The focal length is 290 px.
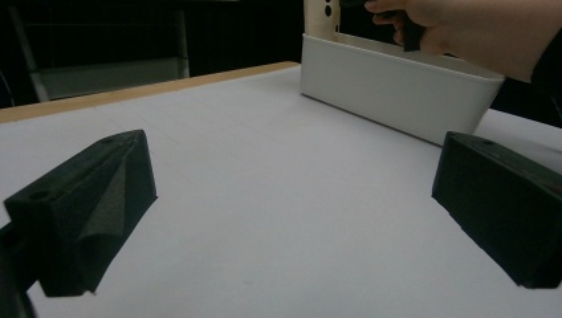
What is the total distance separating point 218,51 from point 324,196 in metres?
1.701

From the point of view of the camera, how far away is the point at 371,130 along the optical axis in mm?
400

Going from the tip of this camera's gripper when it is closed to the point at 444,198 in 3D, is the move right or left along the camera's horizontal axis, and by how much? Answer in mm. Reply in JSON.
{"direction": "right", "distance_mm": 47}

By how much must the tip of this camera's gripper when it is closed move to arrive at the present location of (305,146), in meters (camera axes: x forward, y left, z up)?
(0.233, -0.024, 0.011)

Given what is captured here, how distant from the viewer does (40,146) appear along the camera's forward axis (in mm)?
282

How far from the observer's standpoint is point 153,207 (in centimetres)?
22.8

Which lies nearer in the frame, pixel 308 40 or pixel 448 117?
pixel 448 117

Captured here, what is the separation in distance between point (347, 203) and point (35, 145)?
311 mm

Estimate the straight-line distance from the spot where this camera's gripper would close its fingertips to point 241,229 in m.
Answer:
0.130

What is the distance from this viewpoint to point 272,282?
0.182 metres

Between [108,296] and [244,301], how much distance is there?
0.078 meters

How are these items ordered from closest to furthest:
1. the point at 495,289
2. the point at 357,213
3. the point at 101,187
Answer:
the point at 101,187, the point at 495,289, the point at 357,213

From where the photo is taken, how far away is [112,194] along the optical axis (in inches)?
2.63

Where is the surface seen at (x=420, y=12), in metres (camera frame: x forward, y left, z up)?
(0.354, -0.173, 0.182)

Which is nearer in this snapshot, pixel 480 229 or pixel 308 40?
pixel 480 229

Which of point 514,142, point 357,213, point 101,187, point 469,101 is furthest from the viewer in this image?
point 514,142

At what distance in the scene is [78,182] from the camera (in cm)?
5.8

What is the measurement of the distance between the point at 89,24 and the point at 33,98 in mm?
448

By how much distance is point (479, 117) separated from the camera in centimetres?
34.4

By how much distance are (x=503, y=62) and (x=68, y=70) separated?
1778 millimetres

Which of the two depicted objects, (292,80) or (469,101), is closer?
(469,101)

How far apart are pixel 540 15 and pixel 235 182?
0.335 meters

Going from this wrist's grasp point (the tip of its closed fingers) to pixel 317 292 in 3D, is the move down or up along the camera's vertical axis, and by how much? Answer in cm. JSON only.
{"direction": "down", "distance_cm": 8.8}

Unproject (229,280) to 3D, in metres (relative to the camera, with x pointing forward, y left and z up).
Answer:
(0.180, 0.032, -0.076)

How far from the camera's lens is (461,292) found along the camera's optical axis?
191 mm

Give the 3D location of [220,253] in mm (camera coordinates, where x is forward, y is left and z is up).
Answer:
(197, 42, -65)

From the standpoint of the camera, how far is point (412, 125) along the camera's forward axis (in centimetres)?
38.2
